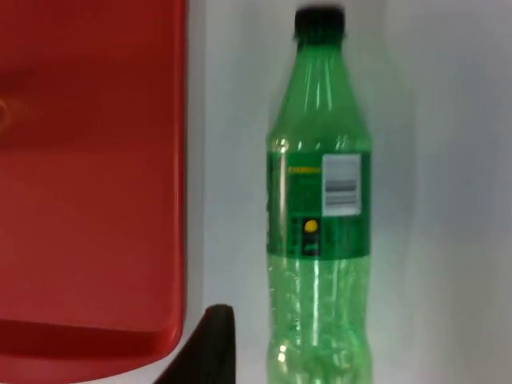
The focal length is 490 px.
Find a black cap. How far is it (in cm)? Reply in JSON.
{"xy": [320, 21], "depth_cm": 29.3}
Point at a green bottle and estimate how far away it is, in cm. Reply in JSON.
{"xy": [320, 217], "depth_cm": 27.1}
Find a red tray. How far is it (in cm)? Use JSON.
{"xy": [89, 177], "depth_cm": 36.1}
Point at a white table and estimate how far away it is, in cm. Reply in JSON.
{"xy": [448, 160], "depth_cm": 31.1}
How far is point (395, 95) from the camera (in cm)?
31.7
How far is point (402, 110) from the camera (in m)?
0.316
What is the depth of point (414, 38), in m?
0.314
